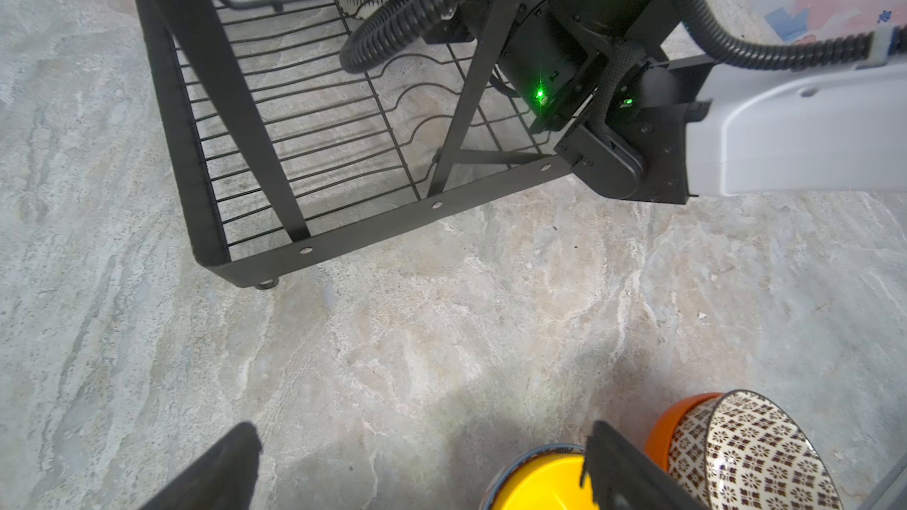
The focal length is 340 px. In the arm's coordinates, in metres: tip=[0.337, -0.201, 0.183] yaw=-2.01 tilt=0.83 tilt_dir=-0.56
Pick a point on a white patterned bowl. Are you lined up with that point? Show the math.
White patterned bowl: at (752, 470)
Spot straight below the gripper: (390, 402)
Error right in the image ~ 0.261 m
Error up in the image ~ -0.046 m
Image right, in the arm's axes = (cos(yaw), sin(yaw)) = (cos(-2.01), sin(-2.01)) = (-0.425, -0.905)
Image up, in the arm's axes = (-sin(yaw), cos(yaw)) = (0.905, -0.425)
Move = error right * image right + error up * image up = 0.261 * (-0.425, -0.905) + (-0.046) * (0.905, -0.425) = (-0.153, -0.217) m
Goal = tip + move = (0.337, -0.201) + (-0.153, -0.217) = (0.184, -0.418) m
Distance to move = sqrt((-0.153)**2 + (-0.217)**2) = 0.266 m
Lined up (within 0.02 m)? 0.266 >= 0.02, so no
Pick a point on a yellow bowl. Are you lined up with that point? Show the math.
Yellow bowl: at (539, 501)
Spot straight below the gripper: (390, 402)
Error right in the image ~ 0.086 m
Error up in the image ~ -0.049 m
Image right, in the arm's axes = (cos(yaw), sin(yaw)) = (cos(-2.01), sin(-2.01)) = (-0.425, -0.905)
Image up, in the arm's axes = (-sin(yaw), cos(yaw)) = (0.905, -0.425)
Move = error right * image right + error up * image up = 0.086 * (-0.425, -0.905) + (-0.049) * (0.905, -0.425) = (-0.081, -0.057) m
Goal = tip + move = (0.337, -0.201) + (-0.081, -0.057) = (0.256, -0.258) m
Distance to move = sqrt((-0.081)**2 + (-0.057)**2) = 0.099 m
Lined up (within 0.02 m)? 0.099 >= 0.02, so no
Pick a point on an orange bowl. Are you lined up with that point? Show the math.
Orange bowl: at (661, 435)
Spot straight below the gripper: (390, 402)
Error right in the image ~ 0.185 m
Error up in the image ~ -0.022 m
Image right, in the arm's axes = (cos(yaw), sin(yaw)) = (cos(-2.01), sin(-2.01)) = (-0.425, -0.905)
Image up, in the arm's axes = (-sin(yaw), cos(yaw)) = (0.905, -0.425)
Move = error right * image right + error up * image up = 0.185 * (-0.425, -0.905) + (-0.022) * (0.905, -0.425) = (-0.099, -0.158) m
Goal = tip + move = (0.337, -0.201) + (-0.099, -0.158) = (0.238, -0.359) m
Distance to move = sqrt((-0.099)**2 + (-0.158)**2) = 0.186 m
Lined up (within 0.02 m)? 0.186 >= 0.02, so no
